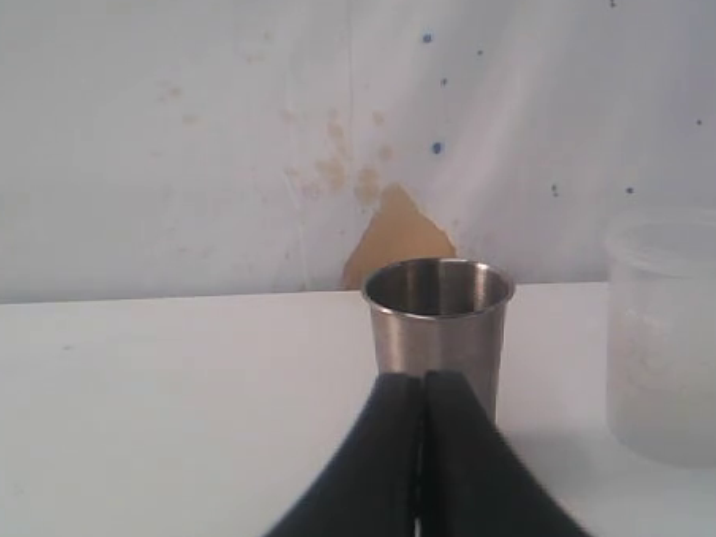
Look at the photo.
(1) Guess how far the steel tumbler located at (441,322) is from the lens. Use mm.
Solution: around 402 millimetres
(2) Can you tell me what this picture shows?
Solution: A dark gripper points toward a shiny metal cup on a white surface, with a translucent container to the right and a stained, spotted white wall behind.
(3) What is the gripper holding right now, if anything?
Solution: It isn't holding anything.
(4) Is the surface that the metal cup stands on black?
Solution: No, it's white.
